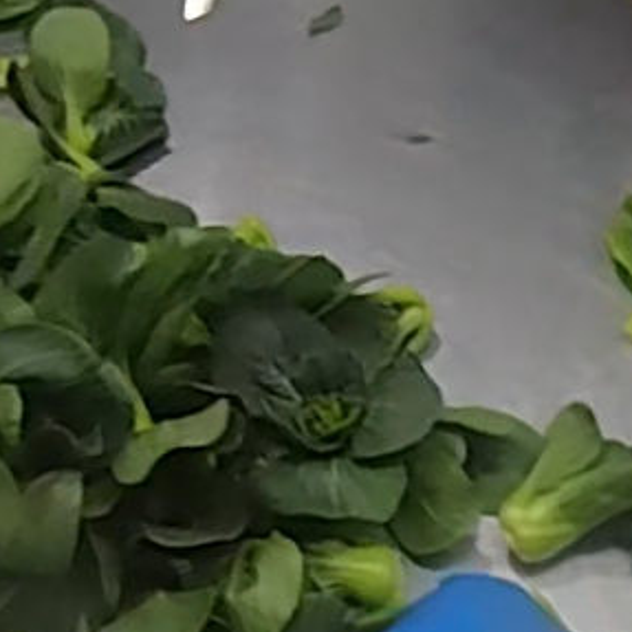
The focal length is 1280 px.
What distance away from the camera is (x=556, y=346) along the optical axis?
0.682m

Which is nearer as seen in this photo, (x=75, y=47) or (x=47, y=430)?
(x=47, y=430)

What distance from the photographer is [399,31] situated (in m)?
0.853

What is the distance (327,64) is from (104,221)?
0.255 m

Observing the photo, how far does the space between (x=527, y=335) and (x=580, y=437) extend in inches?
3.50

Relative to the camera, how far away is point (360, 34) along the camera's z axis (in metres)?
0.852

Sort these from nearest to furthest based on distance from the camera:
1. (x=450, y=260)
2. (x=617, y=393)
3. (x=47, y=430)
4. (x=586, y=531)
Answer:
(x=47, y=430) < (x=586, y=531) < (x=617, y=393) < (x=450, y=260)

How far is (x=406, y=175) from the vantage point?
78.0 centimetres

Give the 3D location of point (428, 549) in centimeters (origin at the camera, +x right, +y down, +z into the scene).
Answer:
(5.4, 11.2, 60.9)

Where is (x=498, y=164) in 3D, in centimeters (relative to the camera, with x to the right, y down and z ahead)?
(11.3, -9.4, 78.1)

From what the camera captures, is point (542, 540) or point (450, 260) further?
point (450, 260)

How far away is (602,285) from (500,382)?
0.304 feet

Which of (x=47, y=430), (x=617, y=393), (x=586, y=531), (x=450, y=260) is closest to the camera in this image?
(x=47, y=430)

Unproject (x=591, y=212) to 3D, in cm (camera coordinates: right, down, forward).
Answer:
(16.4, -6.2, 75.0)

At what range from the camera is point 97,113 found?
76.8 cm

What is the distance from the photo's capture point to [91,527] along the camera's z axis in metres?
0.532

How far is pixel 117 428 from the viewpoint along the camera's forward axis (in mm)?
530

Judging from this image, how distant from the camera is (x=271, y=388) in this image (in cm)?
61.8

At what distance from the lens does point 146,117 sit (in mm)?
782

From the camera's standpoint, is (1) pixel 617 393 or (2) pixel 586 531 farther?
(1) pixel 617 393

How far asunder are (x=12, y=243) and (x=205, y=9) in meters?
0.338

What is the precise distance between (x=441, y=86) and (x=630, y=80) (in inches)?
4.86

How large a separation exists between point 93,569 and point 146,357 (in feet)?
0.354
